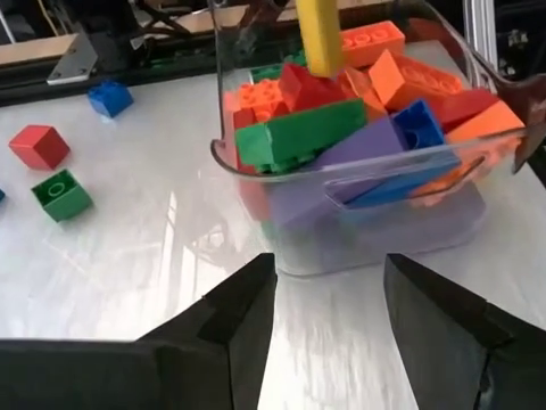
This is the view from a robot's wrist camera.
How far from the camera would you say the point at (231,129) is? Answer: approximately 0.218 m
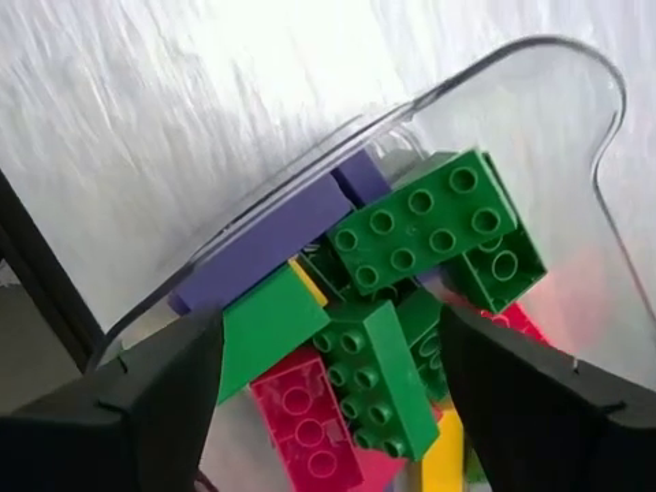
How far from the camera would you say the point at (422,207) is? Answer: approximately 0.167 m
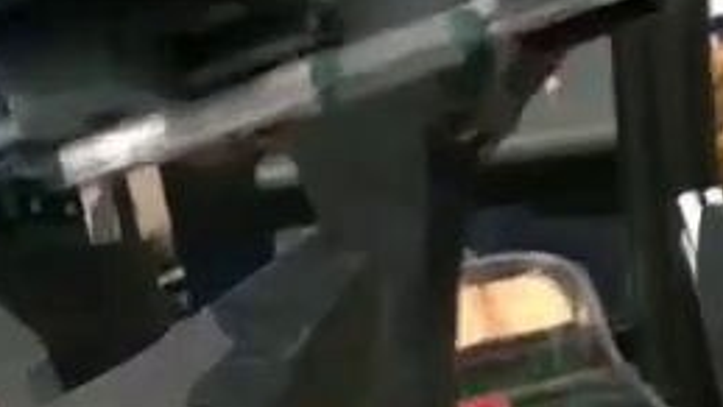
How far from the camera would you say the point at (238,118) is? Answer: approximately 0.149 m
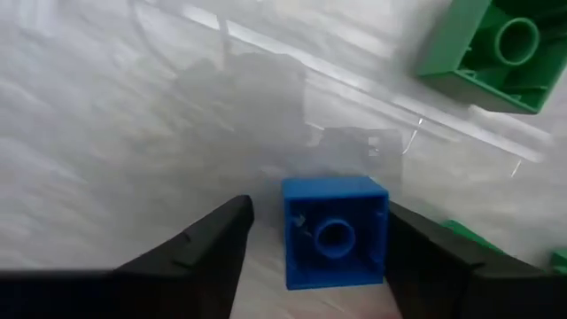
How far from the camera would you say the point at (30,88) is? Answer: approximately 0.094 m
